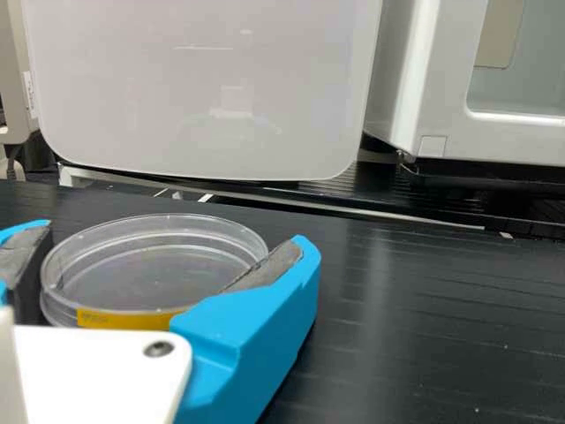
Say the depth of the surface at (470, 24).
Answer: 27.2 cm
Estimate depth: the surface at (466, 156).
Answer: 30.8 cm
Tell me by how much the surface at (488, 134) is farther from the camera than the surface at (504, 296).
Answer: 9.7 cm
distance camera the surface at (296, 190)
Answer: 34.9 cm
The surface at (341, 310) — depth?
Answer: 18.6 cm
